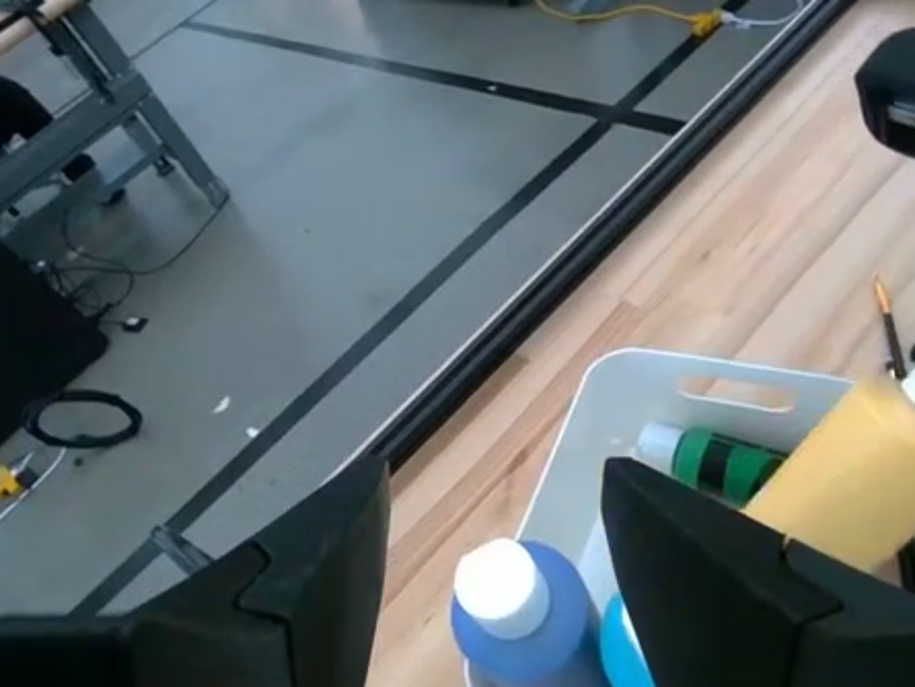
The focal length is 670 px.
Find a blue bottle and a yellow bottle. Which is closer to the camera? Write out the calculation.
Blue bottle: pixel (523, 609), depth ≈ 20.6 cm
Yellow bottle: pixel (889, 461), depth ≈ 23.1 cm
Depths: 20.6 < 23.1
Closer: blue bottle
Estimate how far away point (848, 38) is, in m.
0.575
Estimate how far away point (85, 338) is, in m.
2.228
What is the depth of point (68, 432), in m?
2.019
